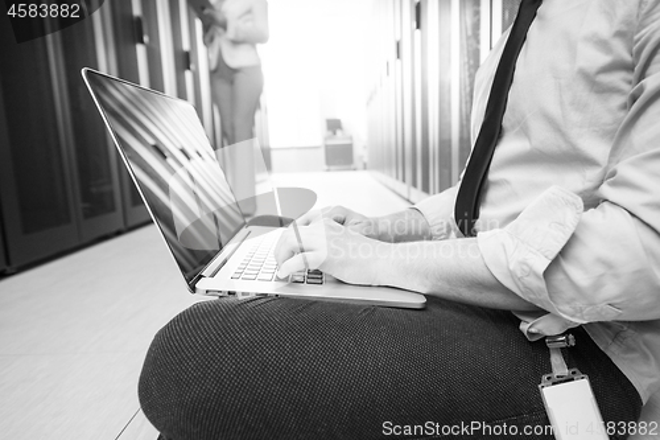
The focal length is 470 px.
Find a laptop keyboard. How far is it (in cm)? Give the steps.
Position in the image: (268, 267)
Edges: (240, 262), (324, 279)
Apparent span = √((324 - 240)² + (279 - 262)²) = 86 px
Actual span ≈ 9.3 cm
Depth = focal length · actual span / apparent span = 470 · 9.3 / 86 = 50.8 cm
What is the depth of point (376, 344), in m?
0.37
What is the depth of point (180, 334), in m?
0.38
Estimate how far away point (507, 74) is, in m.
0.48
